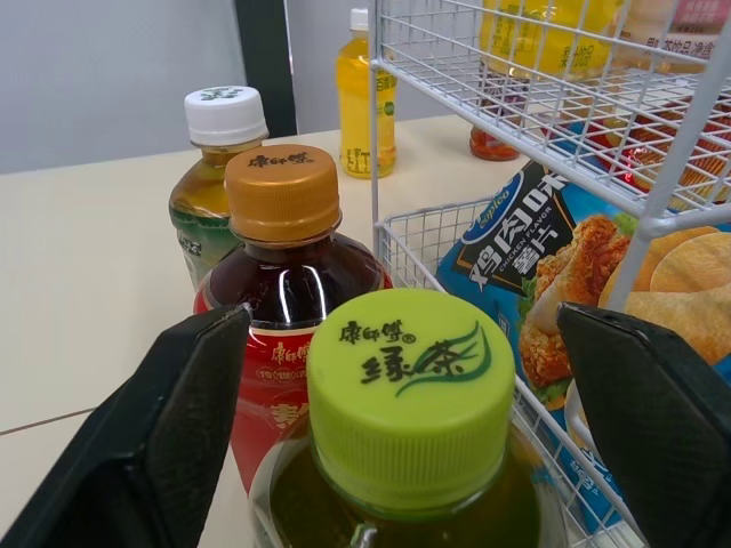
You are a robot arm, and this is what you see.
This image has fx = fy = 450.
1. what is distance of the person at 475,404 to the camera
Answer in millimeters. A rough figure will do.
Not in frame.
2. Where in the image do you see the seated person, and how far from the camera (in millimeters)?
Not in view.
3. How far away does the green-capped tea bottle at 410,383 sit from the point where this was shot (millimeters)? A rough figure will do.
63
